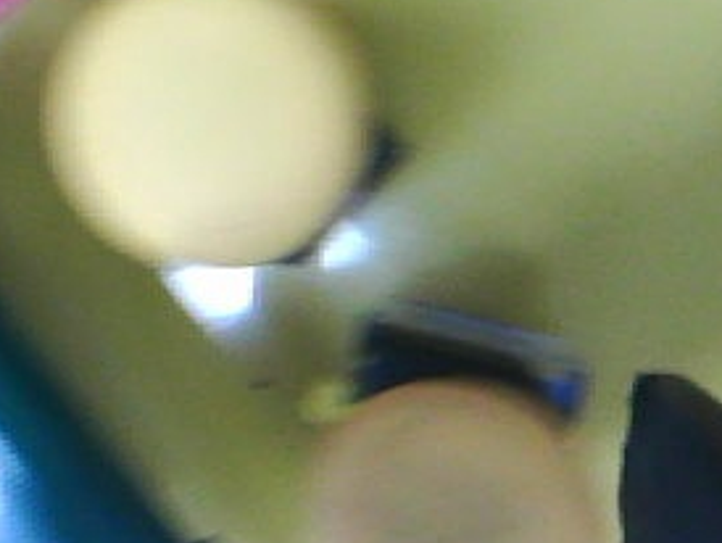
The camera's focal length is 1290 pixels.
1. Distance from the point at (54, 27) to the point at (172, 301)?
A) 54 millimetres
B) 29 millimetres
A)
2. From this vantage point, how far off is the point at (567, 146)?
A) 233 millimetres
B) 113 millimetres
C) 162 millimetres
A)
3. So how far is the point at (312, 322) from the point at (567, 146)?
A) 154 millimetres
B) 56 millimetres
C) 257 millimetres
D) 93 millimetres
B)
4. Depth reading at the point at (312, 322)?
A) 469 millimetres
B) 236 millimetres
B)
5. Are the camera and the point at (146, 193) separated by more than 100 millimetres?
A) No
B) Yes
B)
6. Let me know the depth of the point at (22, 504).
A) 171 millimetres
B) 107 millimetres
A)
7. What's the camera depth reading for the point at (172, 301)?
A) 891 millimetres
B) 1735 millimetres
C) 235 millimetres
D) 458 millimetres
C)
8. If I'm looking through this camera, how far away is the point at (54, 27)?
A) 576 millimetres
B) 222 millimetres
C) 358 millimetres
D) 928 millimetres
B)
